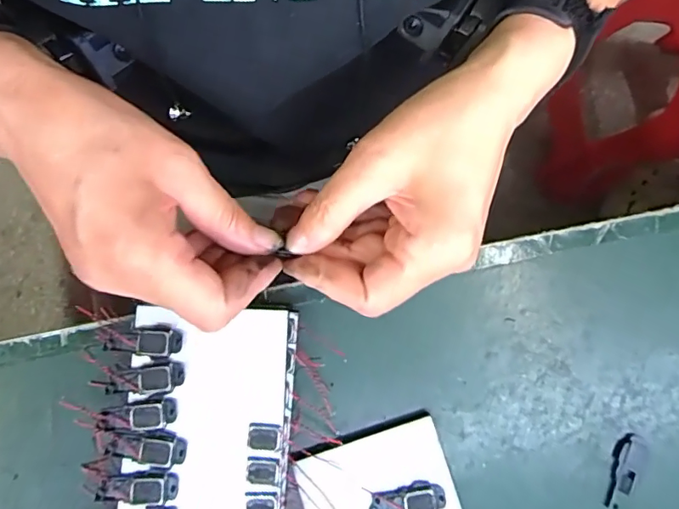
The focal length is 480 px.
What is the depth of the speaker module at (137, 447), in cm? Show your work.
Edge pixels: (99, 442), (186, 453)
True span: about 4.5 cm
Apparent span = sqrt((186 - 99)^2 + (453 - 442)^2) = 88 px
Distance = focal length * true span / apparent span = 480 * 4.5 / 88 = 24.5 cm
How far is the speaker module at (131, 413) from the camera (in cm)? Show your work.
Edge pixels: (96, 418), (177, 403)
True span: about 4.2 cm
Apparent span = sqrt((177 - 96)^2 + (418 - 403)^2) = 82 px
Distance = focal length * true span / apparent span = 480 * 4.2 / 82 = 24.6 cm
